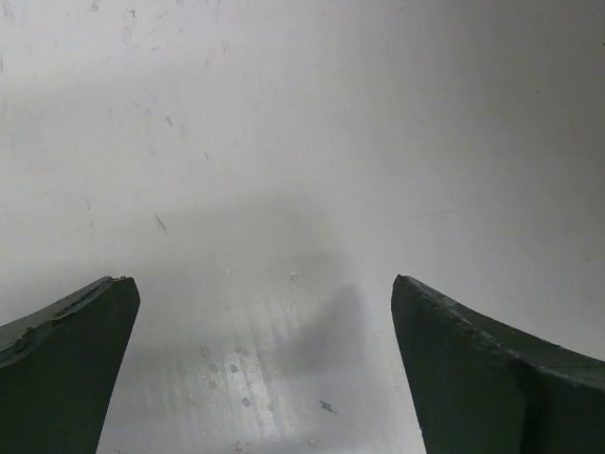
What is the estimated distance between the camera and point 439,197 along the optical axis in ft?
0.610

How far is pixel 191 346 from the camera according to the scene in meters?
0.155

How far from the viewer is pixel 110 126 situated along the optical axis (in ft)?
0.562

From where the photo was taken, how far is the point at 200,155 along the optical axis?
174mm

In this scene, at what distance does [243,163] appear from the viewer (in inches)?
6.93

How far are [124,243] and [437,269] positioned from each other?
0.384 ft

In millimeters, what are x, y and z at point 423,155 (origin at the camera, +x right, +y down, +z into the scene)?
(48, -29, 190)

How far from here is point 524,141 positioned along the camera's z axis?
7.89 inches

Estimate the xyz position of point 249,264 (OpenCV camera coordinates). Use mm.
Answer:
(-20, 14, 166)

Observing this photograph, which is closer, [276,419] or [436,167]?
[276,419]

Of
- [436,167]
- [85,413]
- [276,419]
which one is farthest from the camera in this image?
[436,167]

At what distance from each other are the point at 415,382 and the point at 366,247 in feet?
0.192

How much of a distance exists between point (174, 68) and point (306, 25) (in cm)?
6.1

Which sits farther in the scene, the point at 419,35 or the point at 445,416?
the point at 419,35

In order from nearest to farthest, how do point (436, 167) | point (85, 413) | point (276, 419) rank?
1. point (85, 413)
2. point (276, 419)
3. point (436, 167)

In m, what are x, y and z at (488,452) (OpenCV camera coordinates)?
(0.035, 0.043, 0.089)

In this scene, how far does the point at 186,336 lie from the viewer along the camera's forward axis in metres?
0.156

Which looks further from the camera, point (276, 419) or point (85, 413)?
point (276, 419)

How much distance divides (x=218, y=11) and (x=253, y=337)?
13.8 centimetres

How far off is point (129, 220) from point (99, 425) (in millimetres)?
72

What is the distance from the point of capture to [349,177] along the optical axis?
0.182 metres

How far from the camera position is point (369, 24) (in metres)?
0.205

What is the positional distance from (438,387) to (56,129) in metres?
0.159
